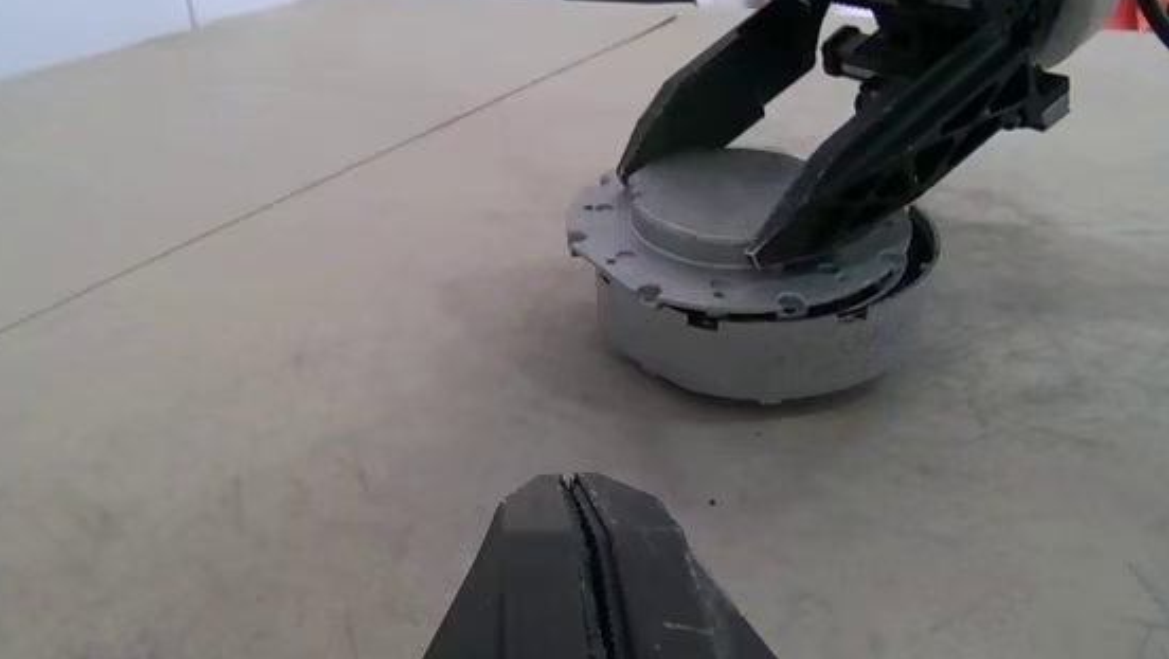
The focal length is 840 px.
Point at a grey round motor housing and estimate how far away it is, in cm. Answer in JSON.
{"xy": [712, 323], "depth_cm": 18.9}
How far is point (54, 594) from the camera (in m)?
0.164
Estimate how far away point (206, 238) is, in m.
0.304
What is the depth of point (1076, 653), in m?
0.139
